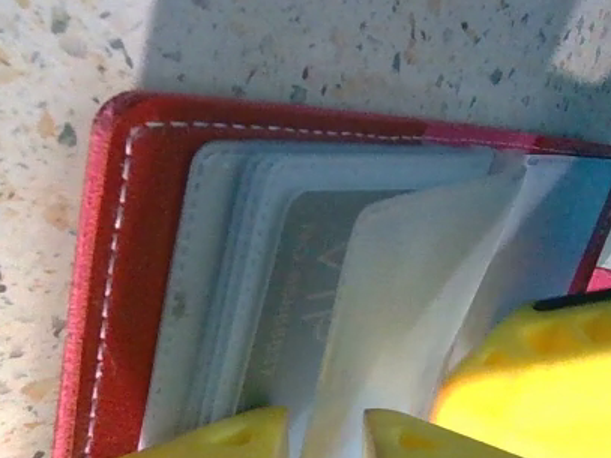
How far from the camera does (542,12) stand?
0.12 m

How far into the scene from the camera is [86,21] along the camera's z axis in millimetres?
62

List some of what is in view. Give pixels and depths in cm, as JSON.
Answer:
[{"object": "grey card", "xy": [294, 278], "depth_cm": 8.3}]

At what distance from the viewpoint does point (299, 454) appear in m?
0.10

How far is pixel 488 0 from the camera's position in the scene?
0.10 m

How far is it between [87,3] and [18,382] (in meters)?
0.05

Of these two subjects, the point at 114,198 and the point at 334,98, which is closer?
the point at 114,198

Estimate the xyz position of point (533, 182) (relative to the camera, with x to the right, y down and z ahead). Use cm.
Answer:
(5.0, -1.0, 12.8)

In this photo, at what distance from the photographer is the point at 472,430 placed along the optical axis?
5.03 inches

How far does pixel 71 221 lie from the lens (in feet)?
0.23

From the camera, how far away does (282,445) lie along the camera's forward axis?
83mm

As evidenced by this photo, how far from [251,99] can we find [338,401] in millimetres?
56

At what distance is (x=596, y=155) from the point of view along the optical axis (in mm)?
146

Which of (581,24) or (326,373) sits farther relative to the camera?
(581,24)

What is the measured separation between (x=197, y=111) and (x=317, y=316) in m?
0.04

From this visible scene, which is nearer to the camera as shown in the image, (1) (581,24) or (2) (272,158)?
(2) (272,158)

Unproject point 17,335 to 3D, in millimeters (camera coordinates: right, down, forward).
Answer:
(-35, 13, 72)
